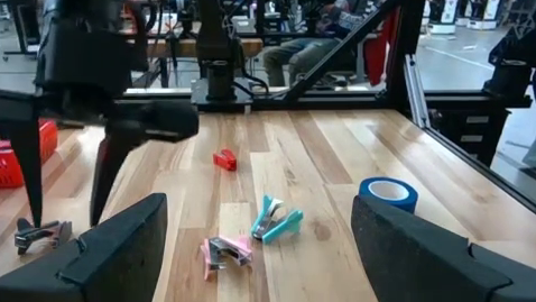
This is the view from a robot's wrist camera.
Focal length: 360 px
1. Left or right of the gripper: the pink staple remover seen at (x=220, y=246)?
The answer is left.
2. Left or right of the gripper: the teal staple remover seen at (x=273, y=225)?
The answer is right.
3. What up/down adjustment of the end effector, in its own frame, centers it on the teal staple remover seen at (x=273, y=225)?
It's 14.7 centimeters down in the gripper's frame.
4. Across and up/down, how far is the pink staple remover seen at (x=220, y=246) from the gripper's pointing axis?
Move 1.9 centimeters left and 14.4 centimeters down.
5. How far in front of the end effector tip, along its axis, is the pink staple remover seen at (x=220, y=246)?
Around 20.0 centimeters forward.
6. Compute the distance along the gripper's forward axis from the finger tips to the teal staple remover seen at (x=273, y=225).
24.5 centimeters along the approach axis.
